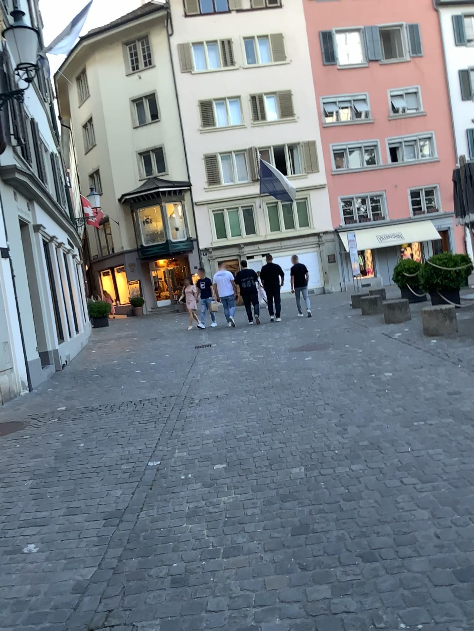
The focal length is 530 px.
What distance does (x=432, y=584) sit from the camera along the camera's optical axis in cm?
201

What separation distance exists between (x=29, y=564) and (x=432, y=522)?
6.48 feet

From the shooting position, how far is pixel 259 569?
229 centimetres

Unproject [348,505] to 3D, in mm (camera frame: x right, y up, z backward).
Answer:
(585, -1027, -2746)

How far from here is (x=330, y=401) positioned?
15.7 ft

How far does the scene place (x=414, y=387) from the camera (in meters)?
4.79

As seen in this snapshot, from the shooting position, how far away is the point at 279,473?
3.35 meters

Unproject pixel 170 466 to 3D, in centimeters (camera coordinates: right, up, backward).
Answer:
(-47, -114, -381)

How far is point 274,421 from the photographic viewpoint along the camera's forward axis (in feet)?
14.7

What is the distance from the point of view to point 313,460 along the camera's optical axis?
11.3ft

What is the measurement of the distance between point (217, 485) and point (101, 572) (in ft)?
3.19

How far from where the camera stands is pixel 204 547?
2559mm

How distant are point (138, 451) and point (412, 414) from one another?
220cm

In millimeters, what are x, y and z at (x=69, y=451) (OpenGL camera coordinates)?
(-1410, -1207, -4453)

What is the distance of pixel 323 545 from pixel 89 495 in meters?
1.73

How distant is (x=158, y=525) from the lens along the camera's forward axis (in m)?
2.89
